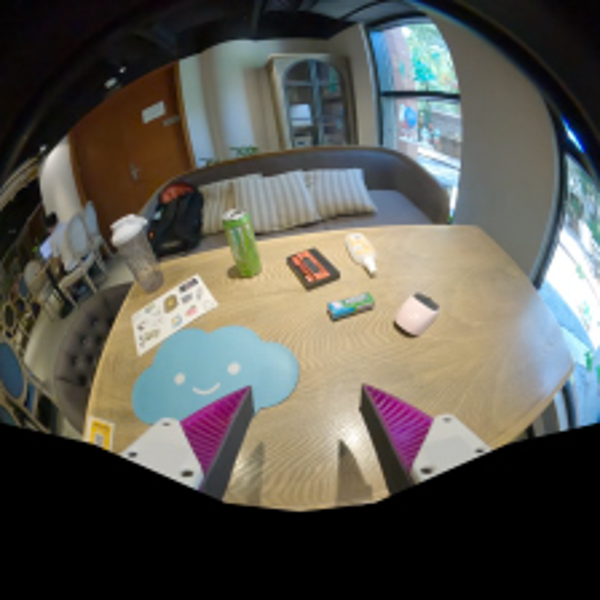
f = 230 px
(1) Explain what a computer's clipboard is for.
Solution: It temporarily stores copied or cut data so that it can be pasted somewhere else.
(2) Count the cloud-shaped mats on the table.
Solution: One
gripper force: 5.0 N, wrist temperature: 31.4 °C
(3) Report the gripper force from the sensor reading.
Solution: 5.0 N
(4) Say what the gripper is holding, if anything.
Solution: Nothing, it's empty.
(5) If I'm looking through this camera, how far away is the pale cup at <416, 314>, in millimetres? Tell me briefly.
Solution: The camera is separated from the pale cup at <416, 314> by 368 mm.
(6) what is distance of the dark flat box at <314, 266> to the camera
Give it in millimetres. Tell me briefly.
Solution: The depth of the dark flat box at <314, 266> is 509 mm.
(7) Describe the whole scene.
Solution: A gripper with two purple-lined fingers reaches over a wooden table scattered with small items, including a blue cloud-shaped mat, a green can and a clear bottle with a white lid. Behind the table is a grey sofa with striped cushions and a dark backpack. A brown door, a cabinet and bright windows are in the background.
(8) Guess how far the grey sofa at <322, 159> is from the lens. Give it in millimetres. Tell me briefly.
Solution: Along the camera's viewing axis, the grey sofa at <322, 159> is 1306 mm out.
